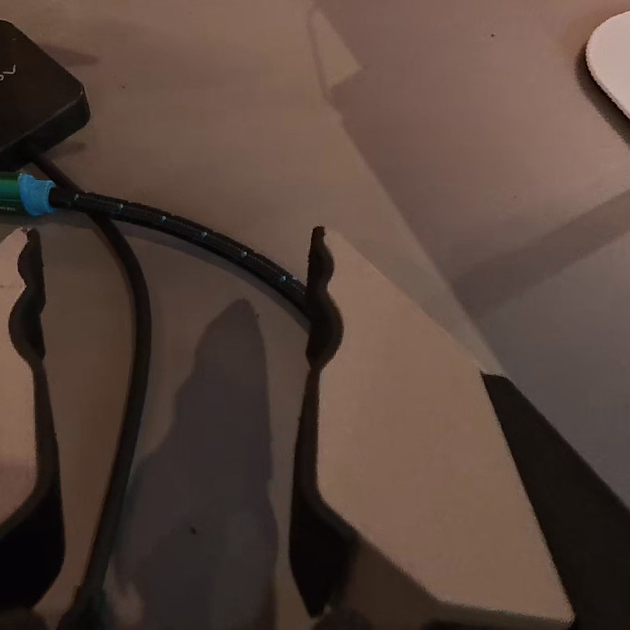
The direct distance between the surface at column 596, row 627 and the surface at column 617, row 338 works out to 0.146 m.
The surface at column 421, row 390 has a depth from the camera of 0.095 m.
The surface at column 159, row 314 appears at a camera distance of 0.186 m.
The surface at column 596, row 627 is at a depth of 0.070 m.
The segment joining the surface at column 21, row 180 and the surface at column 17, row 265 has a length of 0.092 m.
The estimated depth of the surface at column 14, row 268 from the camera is 0.105 m.
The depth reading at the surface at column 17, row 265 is 0.107 m.
